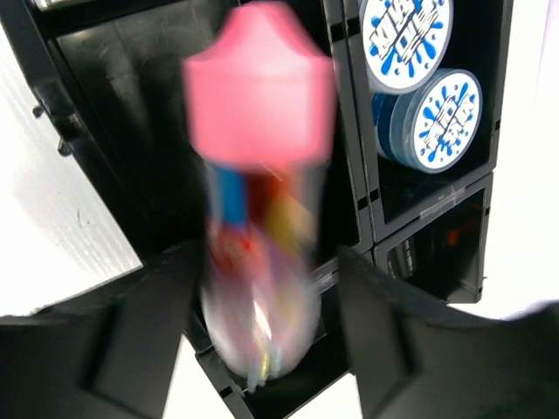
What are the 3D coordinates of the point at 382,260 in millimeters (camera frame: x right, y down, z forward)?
(66, 31, 219)

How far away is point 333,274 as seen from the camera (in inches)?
7.94

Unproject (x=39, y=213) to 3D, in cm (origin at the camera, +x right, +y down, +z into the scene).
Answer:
(-13.1, 0.0, 18.6)

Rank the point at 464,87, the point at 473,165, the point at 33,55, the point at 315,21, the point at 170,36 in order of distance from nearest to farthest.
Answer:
1. the point at 33,55
2. the point at 315,21
3. the point at 170,36
4. the point at 464,87
5. the point at 473,165

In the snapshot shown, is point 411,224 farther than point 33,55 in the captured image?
Yes

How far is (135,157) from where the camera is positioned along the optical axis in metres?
0.20

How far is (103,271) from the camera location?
0.21 metres

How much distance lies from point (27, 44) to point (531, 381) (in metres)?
0.15

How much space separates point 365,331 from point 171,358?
67mm

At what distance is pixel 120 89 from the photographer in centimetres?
18.1

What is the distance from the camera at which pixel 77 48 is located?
166 millimetres

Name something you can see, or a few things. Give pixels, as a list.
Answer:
- pink-capped bottle [257, 218]

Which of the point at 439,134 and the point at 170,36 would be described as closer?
the point at 170,36

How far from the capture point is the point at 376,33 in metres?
0.16

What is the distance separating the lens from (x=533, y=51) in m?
0.34

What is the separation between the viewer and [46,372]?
0.189ft

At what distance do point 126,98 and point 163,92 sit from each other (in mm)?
20

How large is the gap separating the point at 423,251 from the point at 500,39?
20.4 centimetres
